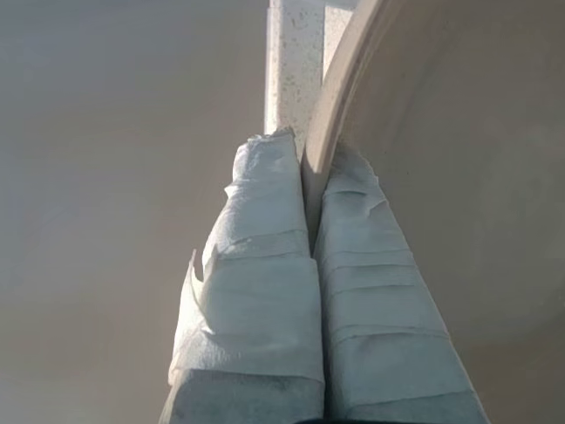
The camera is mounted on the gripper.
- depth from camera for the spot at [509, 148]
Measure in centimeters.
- 17.0 cm
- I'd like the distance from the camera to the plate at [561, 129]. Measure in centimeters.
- 17.6 cm
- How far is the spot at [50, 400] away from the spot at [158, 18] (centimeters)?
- 31.2 cm
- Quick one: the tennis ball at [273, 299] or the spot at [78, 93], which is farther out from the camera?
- not in frame
